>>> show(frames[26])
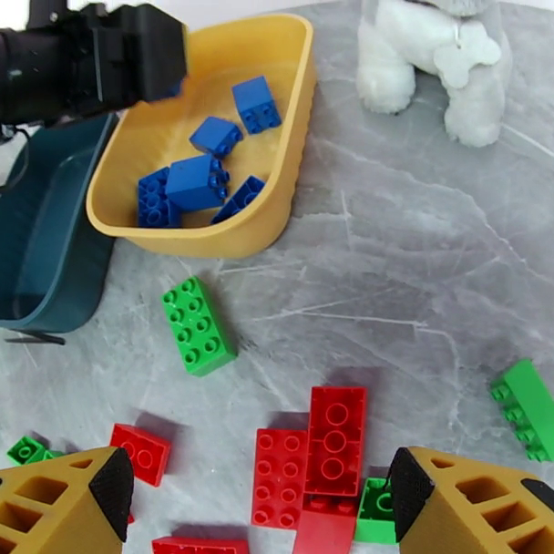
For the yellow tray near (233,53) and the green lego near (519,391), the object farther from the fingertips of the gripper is the yellow tray.
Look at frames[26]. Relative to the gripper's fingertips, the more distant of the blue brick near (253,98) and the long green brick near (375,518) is the blue brick.
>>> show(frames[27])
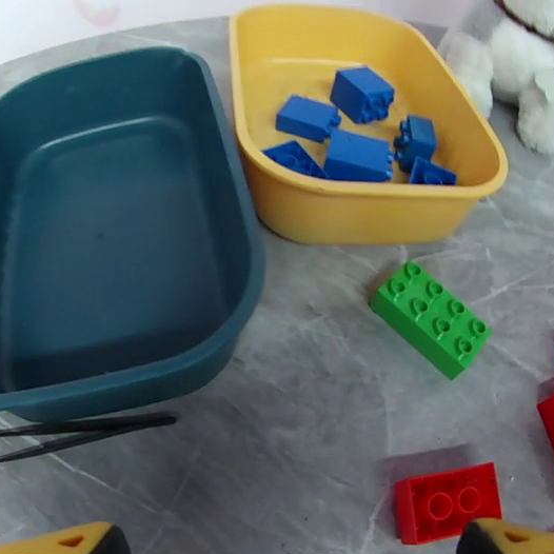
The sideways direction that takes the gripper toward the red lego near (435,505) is right.
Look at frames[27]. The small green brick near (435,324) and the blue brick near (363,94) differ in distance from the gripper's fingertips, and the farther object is the blue brick.
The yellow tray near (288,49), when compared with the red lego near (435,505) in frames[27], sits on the left.
